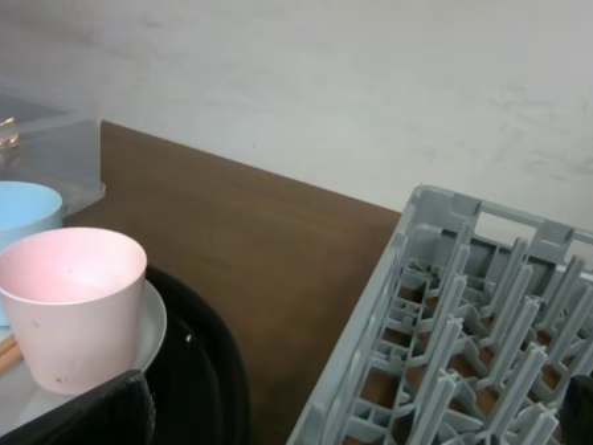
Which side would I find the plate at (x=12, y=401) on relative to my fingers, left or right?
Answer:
Left.
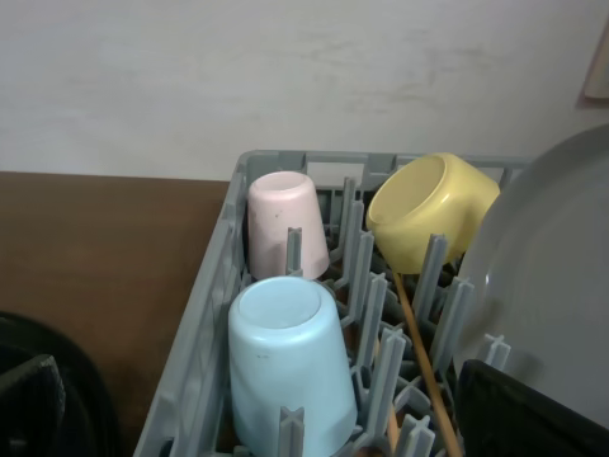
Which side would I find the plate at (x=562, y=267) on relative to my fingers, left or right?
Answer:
Right.
